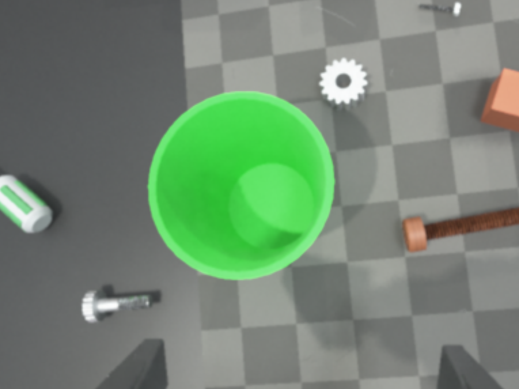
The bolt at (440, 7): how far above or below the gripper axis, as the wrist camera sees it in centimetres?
From the hand camera's perspective, the bolt at (440, 7) is offset from the gripper centerline by 12.6 cm up.

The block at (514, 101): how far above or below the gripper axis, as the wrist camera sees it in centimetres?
From the hand camera's perspective, the block at (514, 101) is offset from the gripper centerline by 7.6 cm up.

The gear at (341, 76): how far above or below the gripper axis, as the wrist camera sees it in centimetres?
From the hand camera's perspective, the gear at (341, 76) is offset from the gripper centerline by 8.7 cm up.

